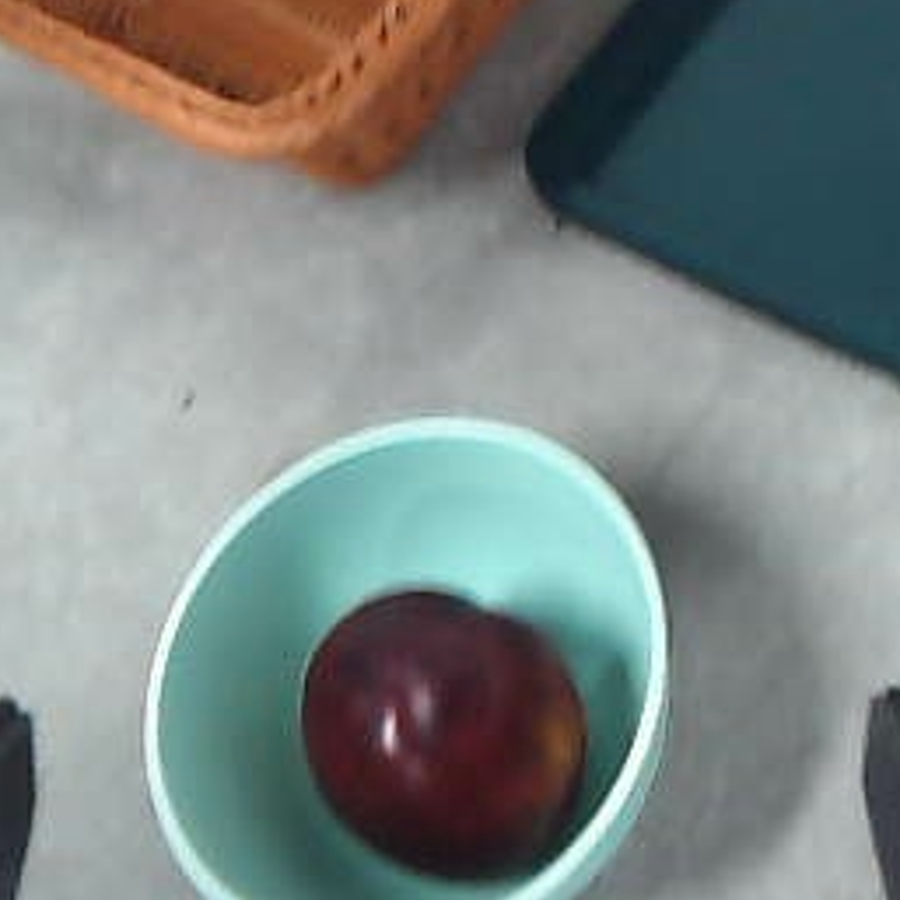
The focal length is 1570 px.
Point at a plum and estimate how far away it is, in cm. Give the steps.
Position in the image: (446, 733)
Edge pixels: (444, 593), (444, 880)
Size in pixels = 880 - 593 = 287 px
True size ≈ 6.0 cm
Depth = focal length * true size / size in pixels = 1570 * 6.0 / 287 = 32.8 cm
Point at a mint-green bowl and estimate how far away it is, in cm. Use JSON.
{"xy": [239, 740], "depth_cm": 36.2}
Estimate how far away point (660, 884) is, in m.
0.352
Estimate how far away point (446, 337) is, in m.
0.450
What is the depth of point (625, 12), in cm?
48.0
